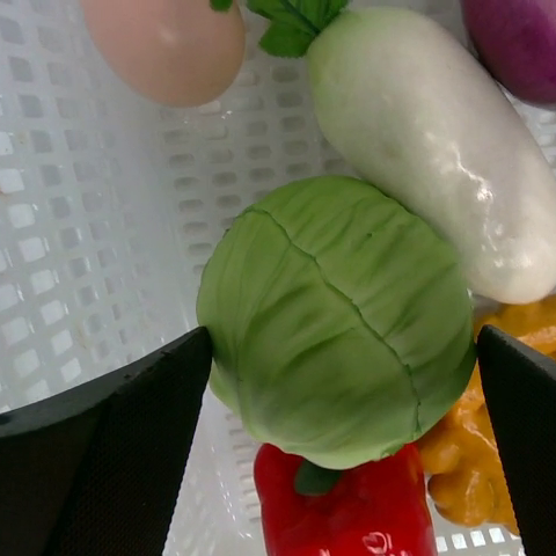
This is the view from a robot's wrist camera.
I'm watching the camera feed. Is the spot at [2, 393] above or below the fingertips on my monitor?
In the 2D image, the spot at [2, 393] is below the fingertips.

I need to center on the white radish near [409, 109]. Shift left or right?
In the photo, the white radish near [409, 109] is found to the right of the gripper.

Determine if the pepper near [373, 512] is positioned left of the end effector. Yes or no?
No

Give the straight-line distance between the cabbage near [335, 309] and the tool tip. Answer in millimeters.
Distance from the claw tips to the cabbage near [335, 309] is estimated at 33 millimeters.

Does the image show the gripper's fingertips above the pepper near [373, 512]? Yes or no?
Yes.

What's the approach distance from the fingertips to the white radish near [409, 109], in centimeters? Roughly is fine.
The fingertips would draw even with the white radish near [409, 109] after a forward move of 3 centimeters.

